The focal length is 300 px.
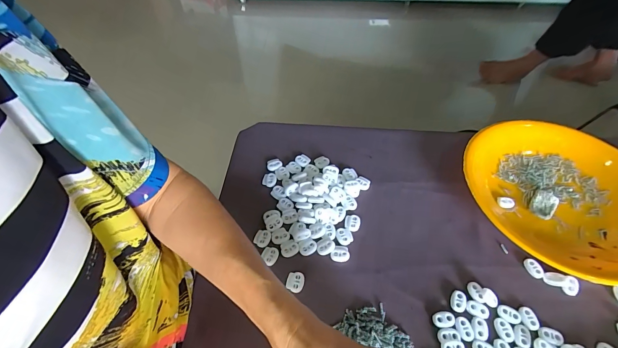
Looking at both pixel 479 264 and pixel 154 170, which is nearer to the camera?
pixel 154 170

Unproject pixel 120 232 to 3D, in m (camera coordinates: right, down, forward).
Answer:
(-0.161, 0.050, 0.258)

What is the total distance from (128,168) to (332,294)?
0.24 meters

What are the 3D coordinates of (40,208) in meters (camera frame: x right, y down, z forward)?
(-0.158, 0.020, 0.177)

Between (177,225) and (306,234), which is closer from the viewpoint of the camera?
(177,225)

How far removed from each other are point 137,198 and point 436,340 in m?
0.32

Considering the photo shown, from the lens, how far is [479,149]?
0.43 meters

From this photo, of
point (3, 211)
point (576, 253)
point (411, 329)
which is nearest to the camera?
point (3, 211)

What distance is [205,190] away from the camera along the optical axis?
1.028 feet

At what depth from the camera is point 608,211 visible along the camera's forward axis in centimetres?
39.3

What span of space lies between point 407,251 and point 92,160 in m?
0.33

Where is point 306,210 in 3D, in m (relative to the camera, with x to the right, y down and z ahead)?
(-0.003, 0.048, 0.387)

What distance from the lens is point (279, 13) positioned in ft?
7.03

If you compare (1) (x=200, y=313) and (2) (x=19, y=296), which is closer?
(2) (x=19, y=296)

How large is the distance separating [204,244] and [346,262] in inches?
6.62

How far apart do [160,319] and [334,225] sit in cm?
20.9

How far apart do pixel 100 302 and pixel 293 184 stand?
0.803ft

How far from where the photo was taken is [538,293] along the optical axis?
33.6cm

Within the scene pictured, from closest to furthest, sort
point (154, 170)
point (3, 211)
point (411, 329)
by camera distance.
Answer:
1. point (3, 211)
2. point (154, 170)
3. point (411, 329)

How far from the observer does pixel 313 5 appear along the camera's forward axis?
82.42 inches

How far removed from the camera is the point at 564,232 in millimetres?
371

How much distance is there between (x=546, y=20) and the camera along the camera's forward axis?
6.555 ft

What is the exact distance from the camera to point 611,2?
1.11 metres
